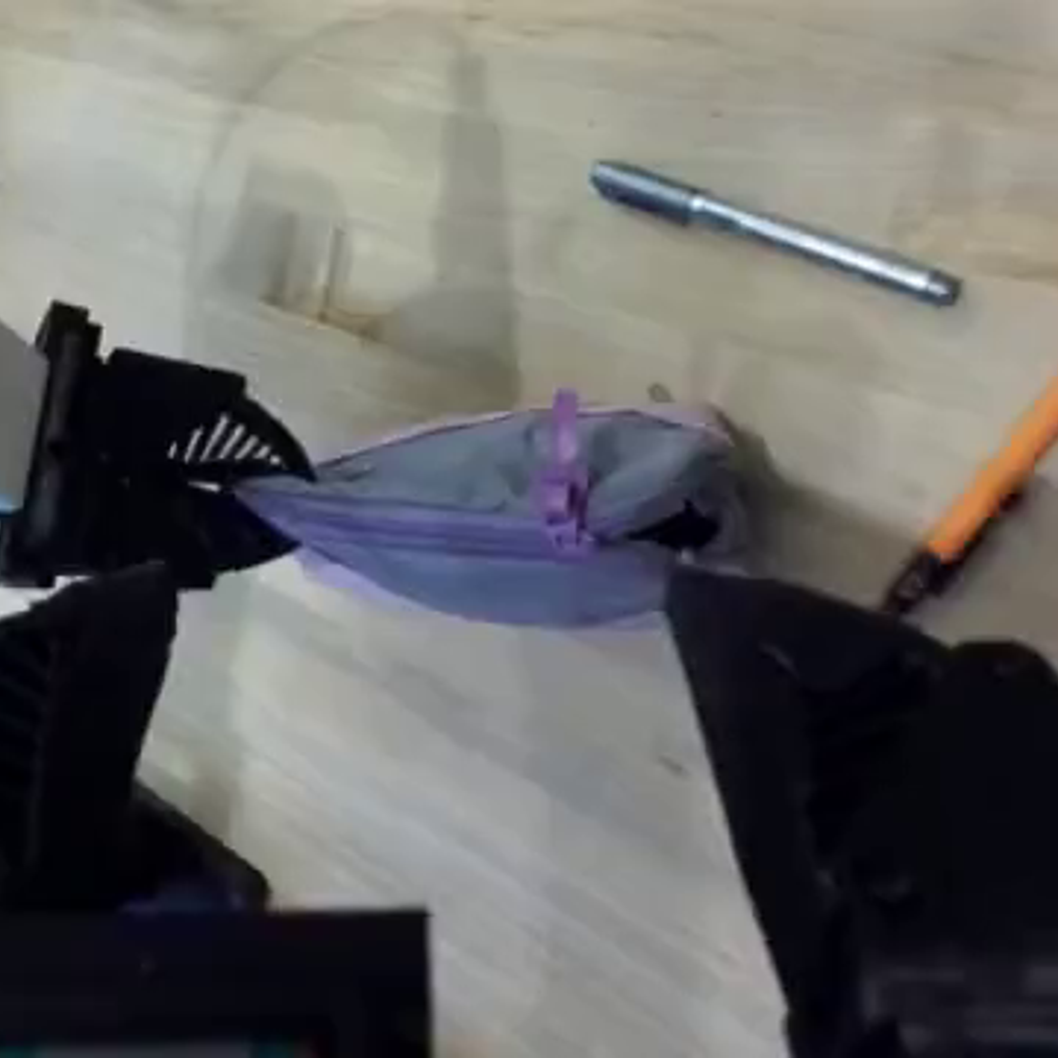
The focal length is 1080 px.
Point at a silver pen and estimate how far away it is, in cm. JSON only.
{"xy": [624, 180], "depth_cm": 41.6}
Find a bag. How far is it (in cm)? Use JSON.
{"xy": [512, 515], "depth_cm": 35.8}
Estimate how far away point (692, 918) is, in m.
0.43
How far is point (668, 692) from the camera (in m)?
0.43
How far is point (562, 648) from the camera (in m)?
0.46
